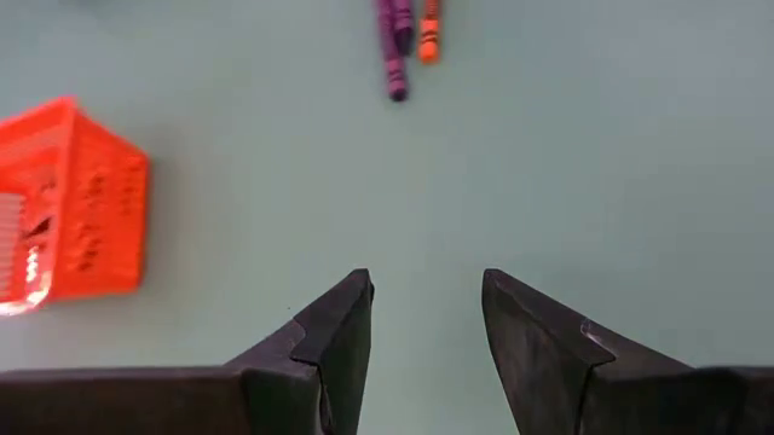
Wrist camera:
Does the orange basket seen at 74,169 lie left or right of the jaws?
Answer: Left.
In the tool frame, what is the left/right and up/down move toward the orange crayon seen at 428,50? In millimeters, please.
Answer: Right by 8 millimeters, up by 69 millimeters.
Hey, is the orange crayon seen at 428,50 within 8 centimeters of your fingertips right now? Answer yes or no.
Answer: No.
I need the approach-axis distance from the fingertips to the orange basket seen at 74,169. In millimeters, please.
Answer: 104 millimeters.
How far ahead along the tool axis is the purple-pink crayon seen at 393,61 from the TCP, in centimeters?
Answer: 11.9 centimeters.
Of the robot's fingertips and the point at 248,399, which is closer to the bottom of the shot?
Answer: The point at 248,399.
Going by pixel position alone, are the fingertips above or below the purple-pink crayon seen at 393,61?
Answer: Below.
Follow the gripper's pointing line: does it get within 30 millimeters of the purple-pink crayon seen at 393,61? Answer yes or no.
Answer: No.
